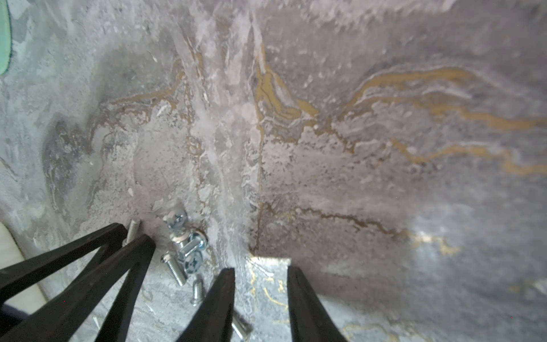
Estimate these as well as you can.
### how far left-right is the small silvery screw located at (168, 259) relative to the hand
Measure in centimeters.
left 6.6

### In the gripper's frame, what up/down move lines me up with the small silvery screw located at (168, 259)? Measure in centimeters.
down 2.3

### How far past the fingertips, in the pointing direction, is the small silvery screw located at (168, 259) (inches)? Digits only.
1.1

